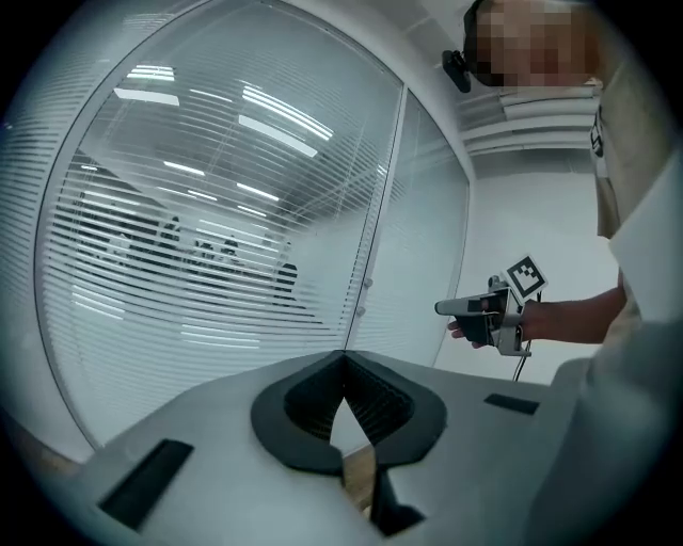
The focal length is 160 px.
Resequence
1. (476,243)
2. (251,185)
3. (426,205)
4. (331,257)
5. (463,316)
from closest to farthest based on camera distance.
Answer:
1. (463,316)
2. (251,185)
3. (331,257)
4. (426,205)
5. (476,243)

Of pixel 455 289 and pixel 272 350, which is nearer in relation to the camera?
pixel 272 350

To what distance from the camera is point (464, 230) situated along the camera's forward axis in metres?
1.34

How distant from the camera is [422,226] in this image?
864 millimetres

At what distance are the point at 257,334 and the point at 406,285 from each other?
72.1cm

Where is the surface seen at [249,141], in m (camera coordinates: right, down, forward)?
(-0.250, -0.355, 0.328)

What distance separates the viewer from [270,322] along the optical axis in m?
0.44

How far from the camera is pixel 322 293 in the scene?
0.54 meters

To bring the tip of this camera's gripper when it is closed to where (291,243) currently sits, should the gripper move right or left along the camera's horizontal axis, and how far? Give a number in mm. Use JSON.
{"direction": "left", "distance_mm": 153}

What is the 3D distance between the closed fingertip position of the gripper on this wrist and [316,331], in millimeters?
465

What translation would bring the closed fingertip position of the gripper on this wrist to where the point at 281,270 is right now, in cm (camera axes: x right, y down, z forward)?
(-18.1, -5.9, 33.5)

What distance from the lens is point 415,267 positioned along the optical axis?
0.86m

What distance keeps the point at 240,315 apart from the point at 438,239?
45.75 inches

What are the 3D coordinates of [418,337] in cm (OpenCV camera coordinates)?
(52.5, 44.7, 99.4)

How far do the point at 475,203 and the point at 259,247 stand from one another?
6.117ft

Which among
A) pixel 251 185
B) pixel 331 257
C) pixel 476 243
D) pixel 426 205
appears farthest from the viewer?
pixel 476 243

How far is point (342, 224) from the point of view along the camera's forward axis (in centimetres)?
54.7

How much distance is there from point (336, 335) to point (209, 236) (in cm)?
52.2

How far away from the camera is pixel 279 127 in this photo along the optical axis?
0.36 metres

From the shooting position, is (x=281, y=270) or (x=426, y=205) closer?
(x=281, y=270)

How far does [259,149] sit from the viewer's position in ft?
1.15

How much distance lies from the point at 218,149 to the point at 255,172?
4.65 inches

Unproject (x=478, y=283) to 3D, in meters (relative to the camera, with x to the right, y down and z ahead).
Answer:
(1.184, 0.096, 1.148)

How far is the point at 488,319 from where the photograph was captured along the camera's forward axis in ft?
0.71

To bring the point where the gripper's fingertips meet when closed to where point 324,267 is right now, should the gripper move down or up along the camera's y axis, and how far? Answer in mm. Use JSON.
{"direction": "up", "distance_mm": 70}

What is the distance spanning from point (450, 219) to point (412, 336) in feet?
3.12

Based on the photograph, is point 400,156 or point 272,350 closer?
point 272,350
